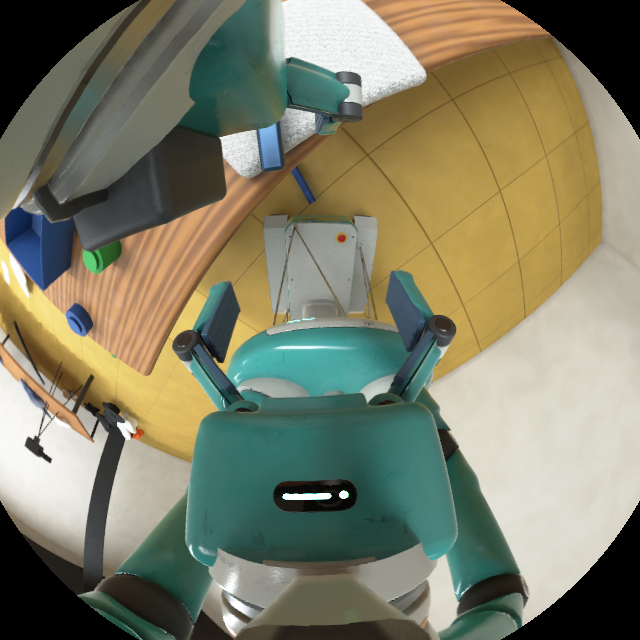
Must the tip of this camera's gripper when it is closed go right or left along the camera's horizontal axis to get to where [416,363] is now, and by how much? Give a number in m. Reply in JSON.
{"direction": "right", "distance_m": 0.043}

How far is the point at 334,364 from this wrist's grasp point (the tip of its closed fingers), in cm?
29.0

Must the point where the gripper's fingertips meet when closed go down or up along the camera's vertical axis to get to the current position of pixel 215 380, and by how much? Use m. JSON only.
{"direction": "down", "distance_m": 0.042}

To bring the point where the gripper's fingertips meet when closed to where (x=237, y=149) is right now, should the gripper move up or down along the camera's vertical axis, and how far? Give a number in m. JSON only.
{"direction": "up", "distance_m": 0.175}

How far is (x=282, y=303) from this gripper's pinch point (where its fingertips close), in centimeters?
102.0

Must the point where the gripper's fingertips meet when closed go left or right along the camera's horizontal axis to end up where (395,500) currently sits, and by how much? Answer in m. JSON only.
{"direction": "right", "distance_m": 0.023}

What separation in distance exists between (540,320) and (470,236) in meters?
1.358

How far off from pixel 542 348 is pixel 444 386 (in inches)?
42.35

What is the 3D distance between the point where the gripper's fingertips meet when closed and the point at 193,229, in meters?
0.260

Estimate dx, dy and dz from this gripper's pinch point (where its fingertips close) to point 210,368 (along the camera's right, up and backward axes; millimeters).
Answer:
(-39, -39, 54)

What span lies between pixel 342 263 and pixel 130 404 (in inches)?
144.01

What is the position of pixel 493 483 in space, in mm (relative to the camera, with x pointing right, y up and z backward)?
(1374, -1295, -1019)

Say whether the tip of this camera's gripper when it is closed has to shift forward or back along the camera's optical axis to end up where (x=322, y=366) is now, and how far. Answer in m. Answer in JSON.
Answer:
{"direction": "forward", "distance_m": 0.271}

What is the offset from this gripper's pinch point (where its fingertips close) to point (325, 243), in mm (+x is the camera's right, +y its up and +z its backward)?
(28, 295, -738)

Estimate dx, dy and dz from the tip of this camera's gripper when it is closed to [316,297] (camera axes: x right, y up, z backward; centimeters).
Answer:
(-1.1, 8.8, -90.9)

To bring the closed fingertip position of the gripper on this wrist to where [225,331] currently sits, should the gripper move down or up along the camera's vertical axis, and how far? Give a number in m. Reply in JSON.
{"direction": "down", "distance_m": 0.025}

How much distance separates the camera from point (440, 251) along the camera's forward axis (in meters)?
1.124

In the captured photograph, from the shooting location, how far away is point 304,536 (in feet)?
0.104

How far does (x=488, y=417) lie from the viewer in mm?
1396

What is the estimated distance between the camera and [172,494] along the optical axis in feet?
11.680
